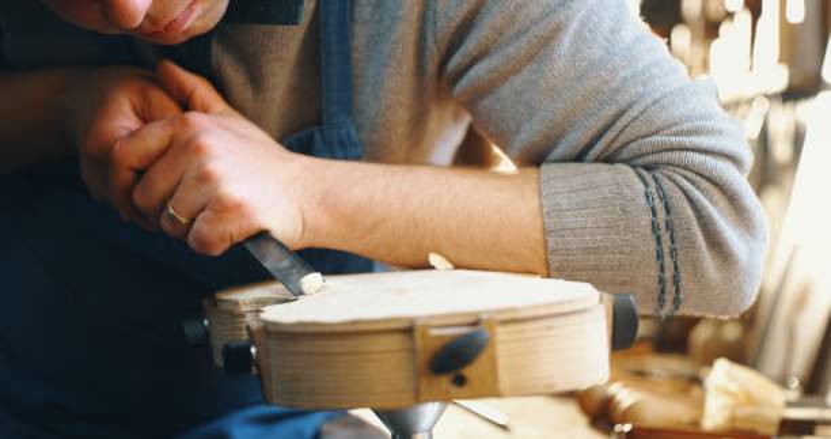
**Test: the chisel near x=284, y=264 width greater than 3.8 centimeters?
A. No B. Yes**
A

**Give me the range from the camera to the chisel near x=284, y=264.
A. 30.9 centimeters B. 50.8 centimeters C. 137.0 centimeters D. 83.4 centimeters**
D

